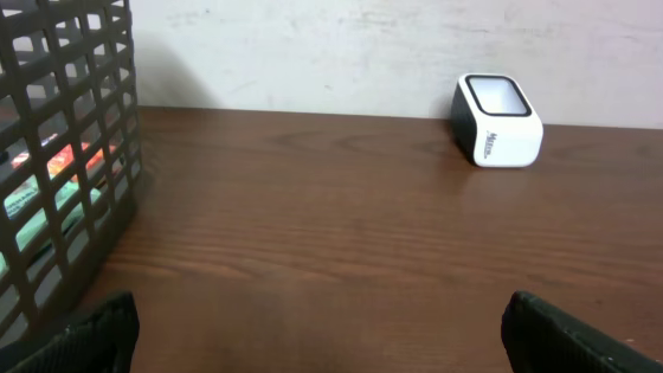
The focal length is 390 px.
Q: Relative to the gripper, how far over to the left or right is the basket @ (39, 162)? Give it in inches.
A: 5.8 to the left
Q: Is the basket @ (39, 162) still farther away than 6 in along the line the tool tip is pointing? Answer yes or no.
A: No
